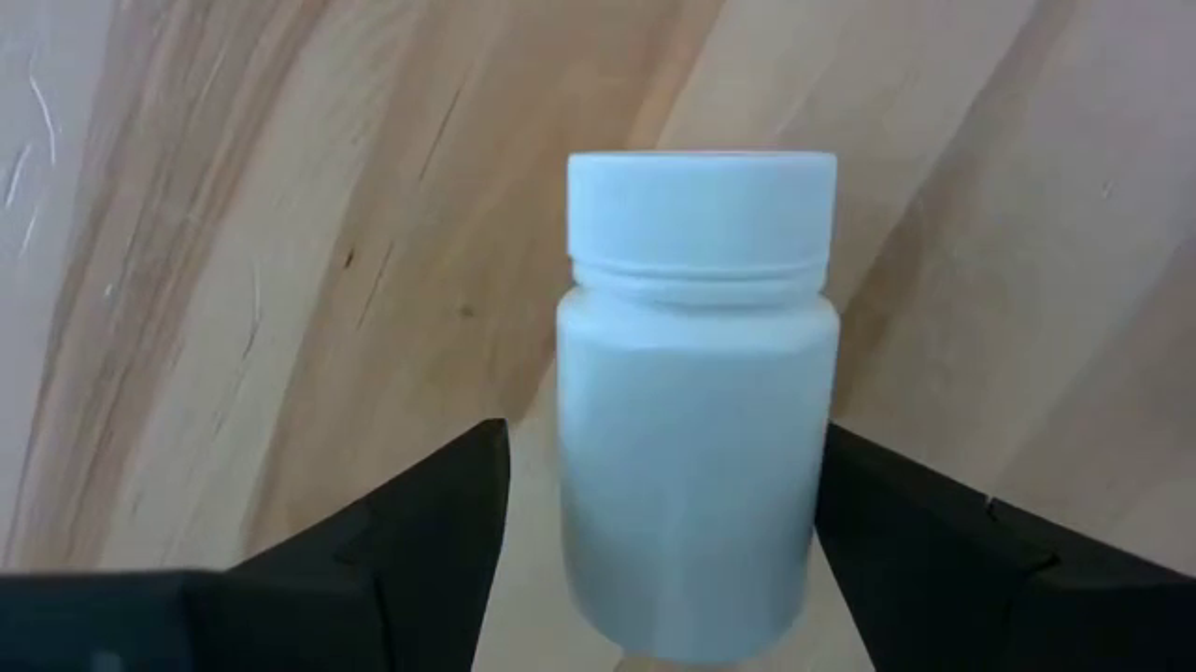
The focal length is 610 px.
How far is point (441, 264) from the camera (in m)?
0.108
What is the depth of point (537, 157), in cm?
10.3
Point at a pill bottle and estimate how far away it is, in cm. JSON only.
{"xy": [696, 391], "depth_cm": 8.1}
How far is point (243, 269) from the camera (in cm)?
10.8
